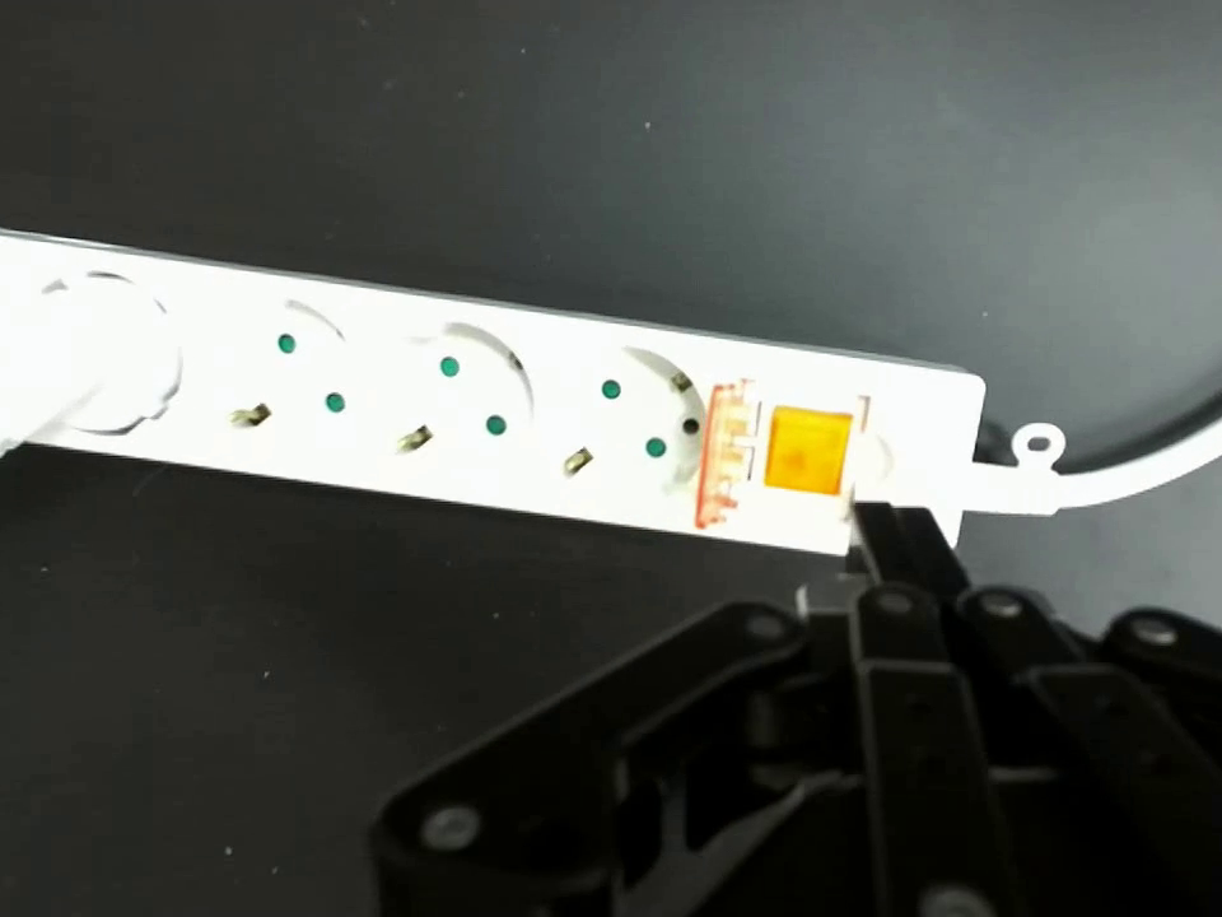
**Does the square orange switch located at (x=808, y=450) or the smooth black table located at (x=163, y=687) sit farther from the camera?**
I think the smooth black table.

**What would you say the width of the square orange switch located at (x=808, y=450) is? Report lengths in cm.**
Just about 1.9 centimetres.

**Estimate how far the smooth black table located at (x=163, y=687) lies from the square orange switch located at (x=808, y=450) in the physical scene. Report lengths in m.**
Somewhere around 0.209 metres.

